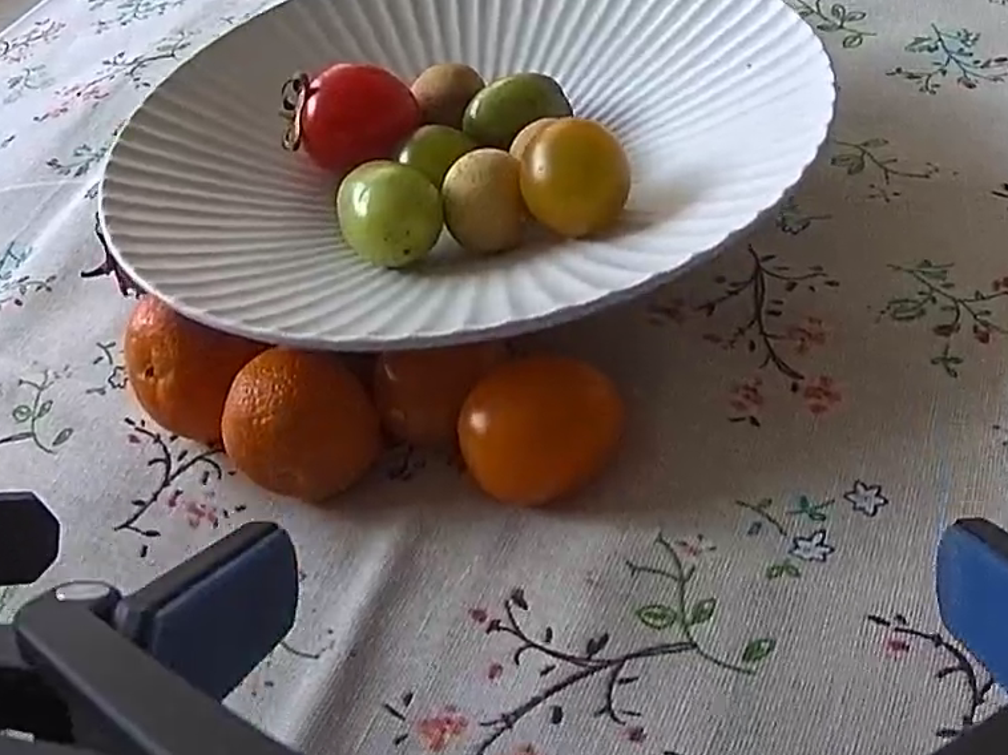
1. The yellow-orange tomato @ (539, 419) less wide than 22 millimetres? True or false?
False.
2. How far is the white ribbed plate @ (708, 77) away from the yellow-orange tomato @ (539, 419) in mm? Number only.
135
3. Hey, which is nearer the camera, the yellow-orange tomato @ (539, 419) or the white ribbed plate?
yellow-orange tomato
